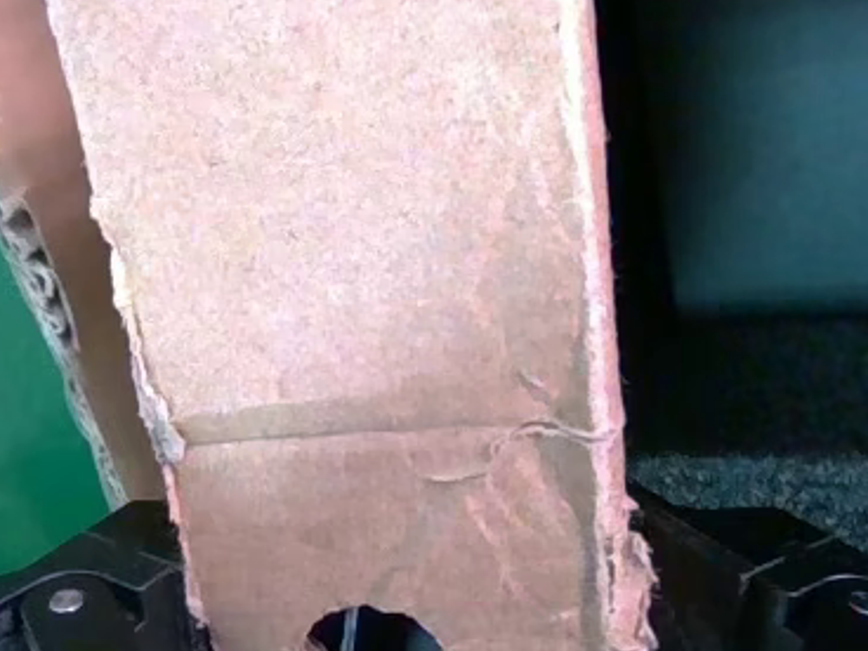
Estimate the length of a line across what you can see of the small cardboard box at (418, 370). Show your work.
Physical size ≈ 5.6 cm
Edges: (140, 397), (616, 351)
Size in the image = sqrt((616 - 140)^2 + (397 - 351)^2) = 478 px
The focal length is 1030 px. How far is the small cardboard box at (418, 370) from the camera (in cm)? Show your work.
Distance = focal length * physical size / size in the image = 1030 * 5.6 / 478 = 12.1 cm
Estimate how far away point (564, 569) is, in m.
0.12
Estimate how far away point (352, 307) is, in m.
0.12
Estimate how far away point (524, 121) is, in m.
0.10
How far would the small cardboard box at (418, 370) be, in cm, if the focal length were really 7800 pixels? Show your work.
Distance = focal length * physical size / size in the image = 7800 * 5.6 / 478 = 91.4 cm
